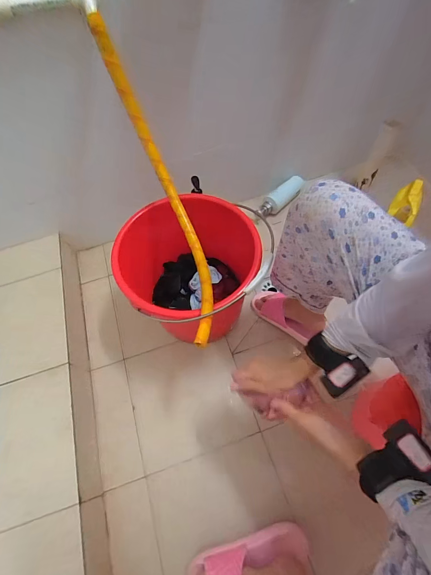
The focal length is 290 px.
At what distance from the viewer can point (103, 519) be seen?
61.9 centimetres

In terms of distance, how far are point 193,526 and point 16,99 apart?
3.336ft

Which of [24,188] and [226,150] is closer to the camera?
[24,188]

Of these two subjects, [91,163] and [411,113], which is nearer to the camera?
[91,163]

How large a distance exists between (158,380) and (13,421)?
13.61 inches

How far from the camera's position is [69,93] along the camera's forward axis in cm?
63.6

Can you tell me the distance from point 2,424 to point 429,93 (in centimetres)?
167.4

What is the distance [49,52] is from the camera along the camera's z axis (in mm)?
548

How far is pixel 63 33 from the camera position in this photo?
0.525m

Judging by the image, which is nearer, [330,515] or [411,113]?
[330,515]

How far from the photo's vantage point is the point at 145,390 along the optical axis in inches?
30.82

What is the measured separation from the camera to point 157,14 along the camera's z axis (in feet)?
2.104

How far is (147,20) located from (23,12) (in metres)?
0.284

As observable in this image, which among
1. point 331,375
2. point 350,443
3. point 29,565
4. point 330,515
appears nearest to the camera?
point 350,443

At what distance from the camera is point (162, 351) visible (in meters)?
0.841

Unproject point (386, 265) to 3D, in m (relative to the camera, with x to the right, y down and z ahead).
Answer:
(0.247, -0.031, 0.417)

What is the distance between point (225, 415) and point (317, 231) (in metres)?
0.532

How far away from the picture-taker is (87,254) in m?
1.013

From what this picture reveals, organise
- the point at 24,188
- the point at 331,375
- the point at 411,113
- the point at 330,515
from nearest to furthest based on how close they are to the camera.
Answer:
the point at 331,375 → the point at 330,515 → the point at 24,188 → the point at 411,113

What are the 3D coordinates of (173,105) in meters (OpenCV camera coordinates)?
(-0.146, -0.634, 1.004)

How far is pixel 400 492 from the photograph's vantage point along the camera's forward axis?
1.080 ft

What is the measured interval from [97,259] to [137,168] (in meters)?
0.342

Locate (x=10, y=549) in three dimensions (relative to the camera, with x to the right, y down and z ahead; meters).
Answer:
(-0.395, 0.503, 0.554)
